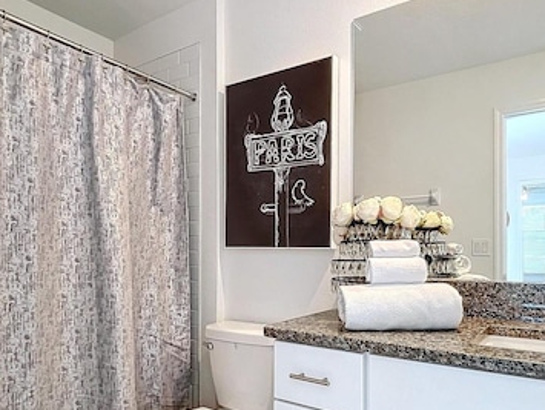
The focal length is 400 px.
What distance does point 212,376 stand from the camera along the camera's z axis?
1.77 meters

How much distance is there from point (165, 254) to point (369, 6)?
1338mm

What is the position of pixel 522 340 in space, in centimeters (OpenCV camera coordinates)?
(70, 38, 100)

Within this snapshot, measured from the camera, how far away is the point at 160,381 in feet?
5.76

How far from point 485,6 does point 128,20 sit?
1.82 metres

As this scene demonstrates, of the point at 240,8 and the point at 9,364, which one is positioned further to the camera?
the point at 240,8

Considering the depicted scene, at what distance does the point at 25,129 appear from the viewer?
149 centimetres

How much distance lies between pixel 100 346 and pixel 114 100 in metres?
0.98

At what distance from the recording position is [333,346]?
1.00m

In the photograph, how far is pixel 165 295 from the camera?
185cm

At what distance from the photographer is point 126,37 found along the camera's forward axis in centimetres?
251

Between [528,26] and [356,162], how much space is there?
0.70 meters

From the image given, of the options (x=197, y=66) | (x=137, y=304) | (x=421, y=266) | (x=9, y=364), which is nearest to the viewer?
(x=421, y=266)

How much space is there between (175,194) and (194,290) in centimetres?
48

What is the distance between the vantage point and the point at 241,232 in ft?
5.99

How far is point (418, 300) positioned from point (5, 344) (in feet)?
4.31

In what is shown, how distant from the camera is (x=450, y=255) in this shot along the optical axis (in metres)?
1.29

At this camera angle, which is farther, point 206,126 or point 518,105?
point 206,126

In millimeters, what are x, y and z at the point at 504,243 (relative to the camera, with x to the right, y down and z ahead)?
(762, 129, 1218)

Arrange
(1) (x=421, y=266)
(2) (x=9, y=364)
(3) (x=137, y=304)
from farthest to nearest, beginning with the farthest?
(3) (x=137, y=304) → (2) (x=9, y=364) → (1) (x=421, y=266)

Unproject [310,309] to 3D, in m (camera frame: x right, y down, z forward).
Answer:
(0.17, 0.45, 1.64)

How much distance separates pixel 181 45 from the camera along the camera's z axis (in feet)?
7.16

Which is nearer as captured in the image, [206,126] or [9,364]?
[9,364]
